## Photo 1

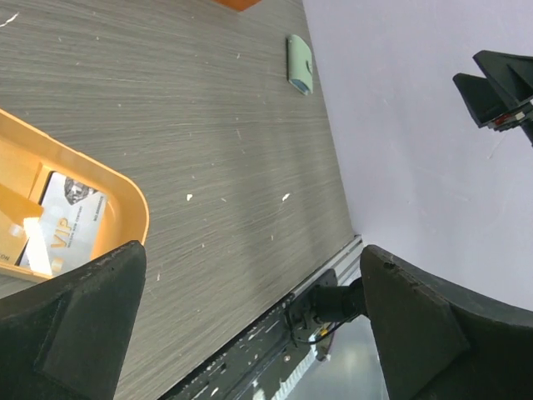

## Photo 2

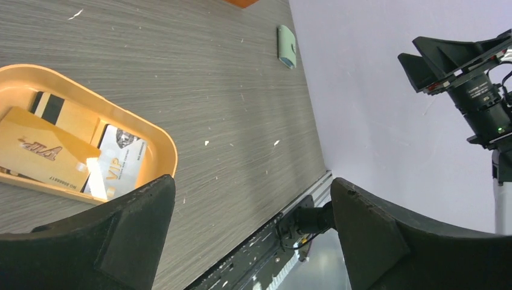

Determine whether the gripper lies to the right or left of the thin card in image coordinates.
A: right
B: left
A
